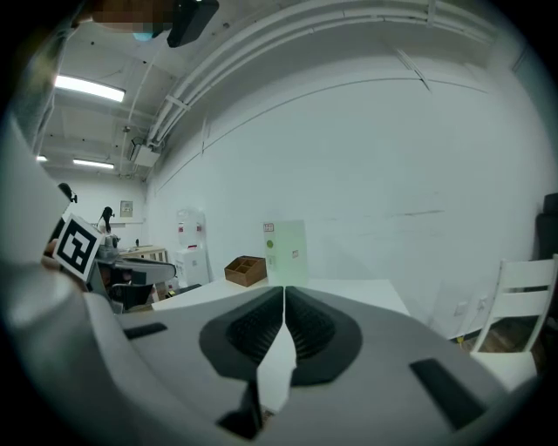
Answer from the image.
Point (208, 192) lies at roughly 1427 millimeters from the camera.
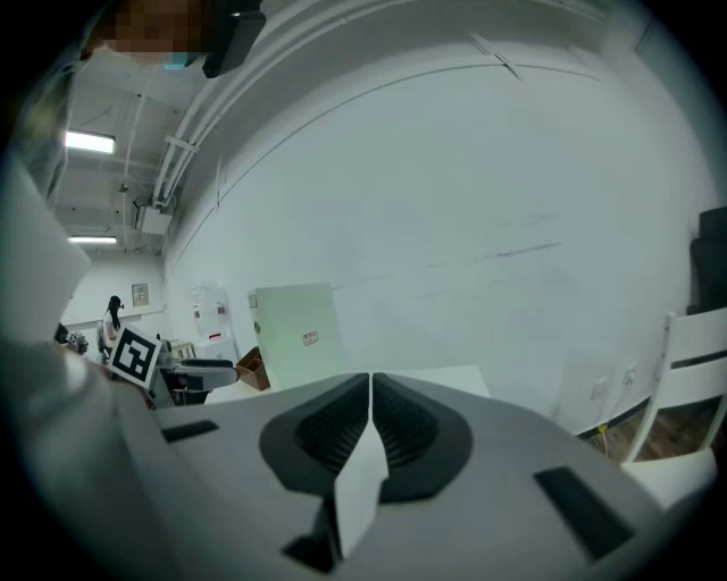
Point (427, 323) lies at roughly 653 millimeters from the camera.
